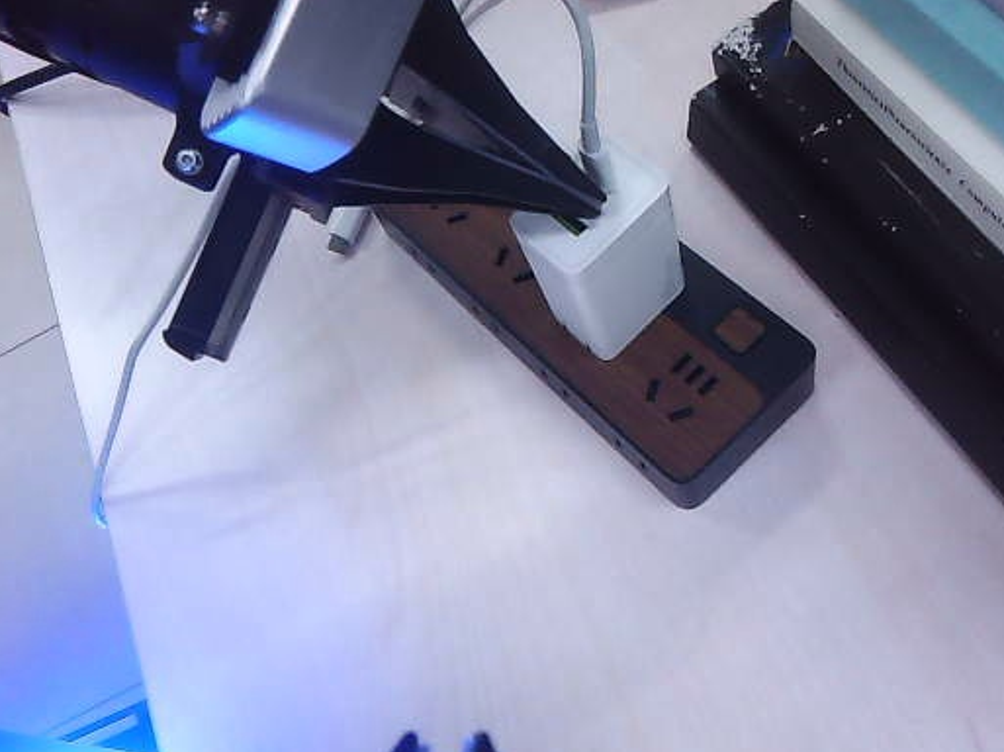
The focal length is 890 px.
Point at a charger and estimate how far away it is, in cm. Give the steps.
Location: (609, 271)
Opposite edges: (547, 297), (672, 207)
Apparent size = √((672 − 547)² + (297 − 207)²) = 154 px
Real size ≈ 5.1 cm
Distance = focal length × real size ÷ apparent size = 890 × 5.1 ÷ 154 = 29.5 cm
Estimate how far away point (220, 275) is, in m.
0.260
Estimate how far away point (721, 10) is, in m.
0.410
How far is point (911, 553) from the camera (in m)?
0.309
